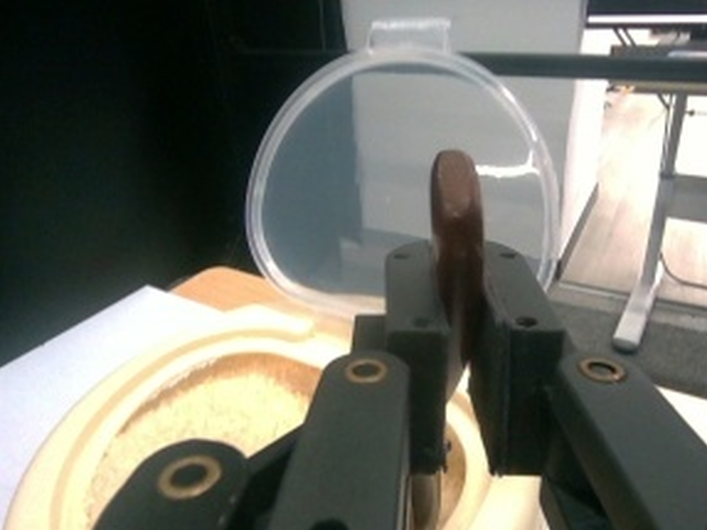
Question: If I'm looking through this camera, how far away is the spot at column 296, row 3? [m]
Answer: 1.45 metres

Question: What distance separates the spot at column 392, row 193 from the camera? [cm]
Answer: 25 centimetres

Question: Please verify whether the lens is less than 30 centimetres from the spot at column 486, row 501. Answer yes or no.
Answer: yes

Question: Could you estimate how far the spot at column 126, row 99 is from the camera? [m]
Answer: 1.28 metres

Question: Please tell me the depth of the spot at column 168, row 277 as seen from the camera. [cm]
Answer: 149 centimetres

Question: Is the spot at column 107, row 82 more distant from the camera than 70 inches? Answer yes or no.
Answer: no

